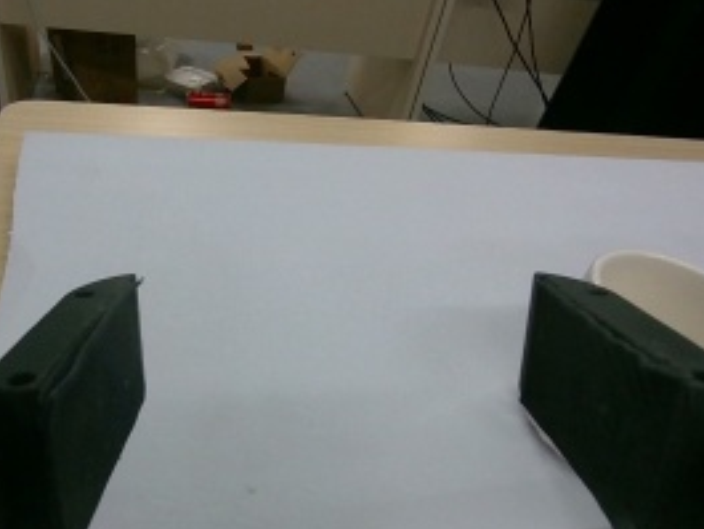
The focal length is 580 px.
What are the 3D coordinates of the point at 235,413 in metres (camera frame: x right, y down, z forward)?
(-0.045, 0.057, 0.217)

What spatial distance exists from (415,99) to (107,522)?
1781 mm

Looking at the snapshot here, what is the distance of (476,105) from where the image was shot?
224.0 centimetres

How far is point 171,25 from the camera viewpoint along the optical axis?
4.833 ft

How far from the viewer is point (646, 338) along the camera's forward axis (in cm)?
8.4

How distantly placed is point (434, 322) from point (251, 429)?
4.32 inches

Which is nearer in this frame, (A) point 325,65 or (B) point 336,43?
(B) point 336,43

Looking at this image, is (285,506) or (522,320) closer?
(285,506)

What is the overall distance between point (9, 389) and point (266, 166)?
12.50 inches

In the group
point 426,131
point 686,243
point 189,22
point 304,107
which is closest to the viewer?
point 686,243

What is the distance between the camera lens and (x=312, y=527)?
18.9cm

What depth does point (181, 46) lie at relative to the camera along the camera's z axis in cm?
228.7

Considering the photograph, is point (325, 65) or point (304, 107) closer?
point (304, 107)

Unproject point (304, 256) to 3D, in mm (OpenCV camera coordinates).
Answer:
(-26, -4, 303)

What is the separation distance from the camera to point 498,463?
0.227m

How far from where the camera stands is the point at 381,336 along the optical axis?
0.268 m

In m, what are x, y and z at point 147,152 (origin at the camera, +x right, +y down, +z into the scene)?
(-0.128, -0.070, 0.351)

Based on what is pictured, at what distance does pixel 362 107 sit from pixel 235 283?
200.2 centimetres

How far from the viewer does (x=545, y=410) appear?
10.2 cm

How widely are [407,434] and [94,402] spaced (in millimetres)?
170

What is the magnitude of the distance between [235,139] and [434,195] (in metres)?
0.150

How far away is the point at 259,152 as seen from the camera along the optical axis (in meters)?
0.380

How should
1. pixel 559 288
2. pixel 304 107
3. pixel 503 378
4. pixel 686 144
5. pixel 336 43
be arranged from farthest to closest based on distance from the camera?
pixel 304 107 > pixel 336 43 > pixel 686 144 > pixel 503 378 > pixel 559 288
